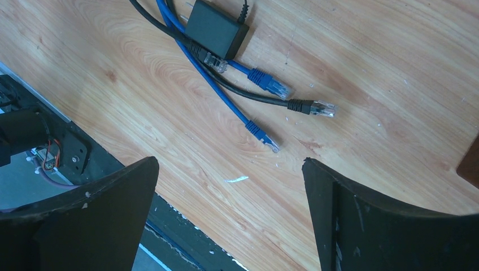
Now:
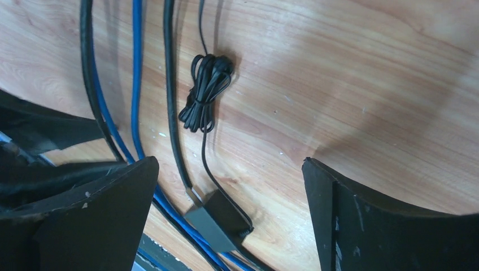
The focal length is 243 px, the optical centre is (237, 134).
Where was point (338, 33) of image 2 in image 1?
[468, 43]
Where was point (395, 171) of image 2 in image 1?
[467, 146]
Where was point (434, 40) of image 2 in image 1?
out of view
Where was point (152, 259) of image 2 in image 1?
[157, 228]
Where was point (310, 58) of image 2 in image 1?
[439, 56]
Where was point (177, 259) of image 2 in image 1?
[196, 228]
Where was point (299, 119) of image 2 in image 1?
[408, 99]
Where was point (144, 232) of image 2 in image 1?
[165, 197]
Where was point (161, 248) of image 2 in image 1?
[181, 215]
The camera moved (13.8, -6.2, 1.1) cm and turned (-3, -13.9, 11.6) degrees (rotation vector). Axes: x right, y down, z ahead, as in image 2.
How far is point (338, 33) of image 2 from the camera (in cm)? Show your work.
Match in image 1: (468, 43)
Lens distortion: small
Without the rotation = (468, 43) rotated by (3, 13.9, -11.6) degrees = (591, -75)
Shift in x = 591 - 338 = 253 px
Pixels from centre = 591 - 237 = 354 px
Depth = (focal length * move right - pixels from centre * move ahead) / shift = (243 * 13.8 - 354 * 1.1) / 253 = (3353.4 - 389.4) / 253 = 2964 / 253 = 11.7 cm
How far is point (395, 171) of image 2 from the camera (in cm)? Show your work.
Match in image 1: (467, 146)
Lens distortion: small
Without the rotation = (467, 146) rotated by (3, 13.9, -11.6) degrees = (612, 65)
Shift in x = 612 - 395 = 217 px
Pixels from centre = 612 - 237 = 375 px
Depth = (focal length * move right - pixels from centre * move ahead) / shift = (243 * 13.8 - 375 * 1.1) / 217 = (3353.4 - 412.5) / 217 = 2940.9 / 217 = 13.6 cm
